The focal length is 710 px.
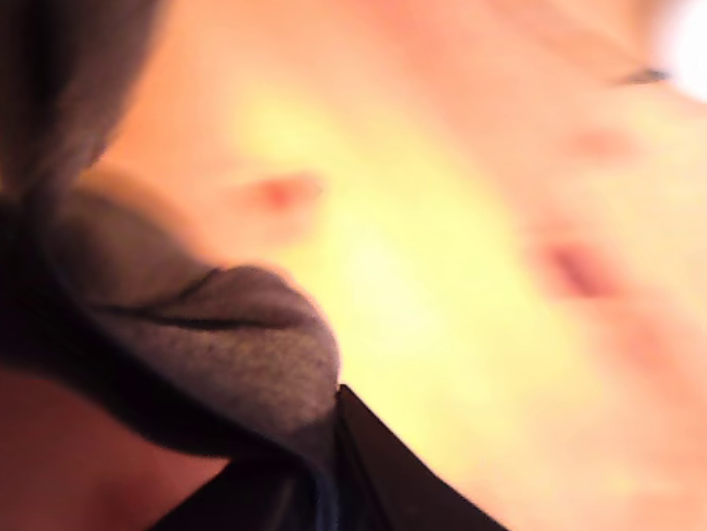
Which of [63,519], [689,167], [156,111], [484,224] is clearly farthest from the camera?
[689,167]

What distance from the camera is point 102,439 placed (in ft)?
0.770

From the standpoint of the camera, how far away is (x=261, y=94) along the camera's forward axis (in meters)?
0.295

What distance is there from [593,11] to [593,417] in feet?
0.719

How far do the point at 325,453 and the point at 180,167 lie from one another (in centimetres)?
18.3

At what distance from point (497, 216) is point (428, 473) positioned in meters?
0.246

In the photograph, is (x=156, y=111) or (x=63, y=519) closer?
(x=63, y=519)

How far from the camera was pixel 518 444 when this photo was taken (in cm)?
30.6

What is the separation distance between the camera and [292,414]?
11.4 centimetres

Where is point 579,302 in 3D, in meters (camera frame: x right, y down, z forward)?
(0.105, 0.017, 0.339)

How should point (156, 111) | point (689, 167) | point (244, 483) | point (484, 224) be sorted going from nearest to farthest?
point (244, 483) < point (156, 111) < point (484, 224) < point (689, 167)

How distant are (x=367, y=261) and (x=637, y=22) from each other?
232 mm

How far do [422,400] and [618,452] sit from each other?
0.333ft

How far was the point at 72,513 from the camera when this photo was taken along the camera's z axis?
22.6 cm

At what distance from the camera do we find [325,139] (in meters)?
0.302

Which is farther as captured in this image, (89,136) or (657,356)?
(657,356)

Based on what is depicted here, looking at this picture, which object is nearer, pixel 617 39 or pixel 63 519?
pixel 63 519

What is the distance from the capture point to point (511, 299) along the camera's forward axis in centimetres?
32.3

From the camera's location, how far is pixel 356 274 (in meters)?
0.292

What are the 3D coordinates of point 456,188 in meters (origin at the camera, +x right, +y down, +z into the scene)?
(0.047, -0.035, 0.325)

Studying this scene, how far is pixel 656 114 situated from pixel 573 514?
218 mm

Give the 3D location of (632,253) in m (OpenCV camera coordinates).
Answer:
(0.138, -0.006, 0.362)

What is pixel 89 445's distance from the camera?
0.233 metres
